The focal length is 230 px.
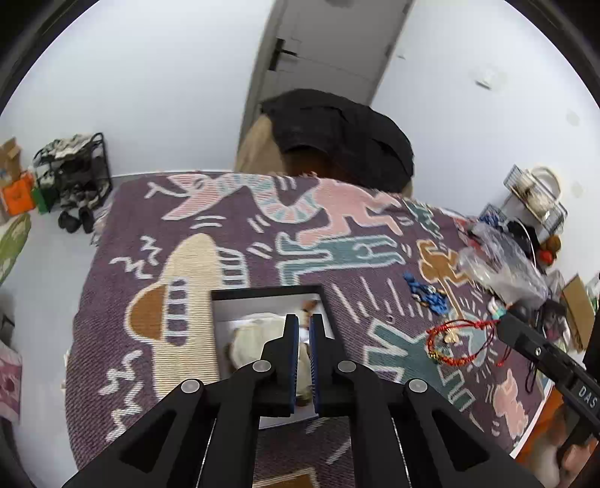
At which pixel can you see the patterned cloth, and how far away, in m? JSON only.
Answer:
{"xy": [187, 262], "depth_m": 0.255}

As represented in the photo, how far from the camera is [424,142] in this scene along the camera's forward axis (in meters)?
1.04

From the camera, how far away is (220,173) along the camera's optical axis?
1.163ft

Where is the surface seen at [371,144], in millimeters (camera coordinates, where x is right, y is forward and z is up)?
(195, 572, 327)

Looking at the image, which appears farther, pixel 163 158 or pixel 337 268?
pixel 163 158

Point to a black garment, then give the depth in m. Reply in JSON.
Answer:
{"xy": [337, 138], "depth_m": 0.547}

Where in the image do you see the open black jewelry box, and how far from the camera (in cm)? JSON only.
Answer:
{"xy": [262, 291], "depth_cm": 19.8}

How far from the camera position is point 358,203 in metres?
0.44

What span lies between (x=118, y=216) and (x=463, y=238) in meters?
0.76

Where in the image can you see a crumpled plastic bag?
(503,262)

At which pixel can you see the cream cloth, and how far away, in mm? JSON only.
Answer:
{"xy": [255, 333], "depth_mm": 195}

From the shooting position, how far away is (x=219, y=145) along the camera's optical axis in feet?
4.62

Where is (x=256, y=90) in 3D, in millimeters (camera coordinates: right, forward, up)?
(-292, 1160, 1090)

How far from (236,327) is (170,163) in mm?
1669

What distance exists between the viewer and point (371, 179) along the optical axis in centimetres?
59.2

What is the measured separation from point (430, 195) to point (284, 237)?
107.2cm

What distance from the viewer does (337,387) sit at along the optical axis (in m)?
0.07

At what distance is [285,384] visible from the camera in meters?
0.07

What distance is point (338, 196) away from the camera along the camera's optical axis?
42.0 centimetres

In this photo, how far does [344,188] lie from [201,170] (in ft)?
4.82

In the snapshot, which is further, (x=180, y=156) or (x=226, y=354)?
(x=180, y=156)

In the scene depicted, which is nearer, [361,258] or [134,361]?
[134,361]
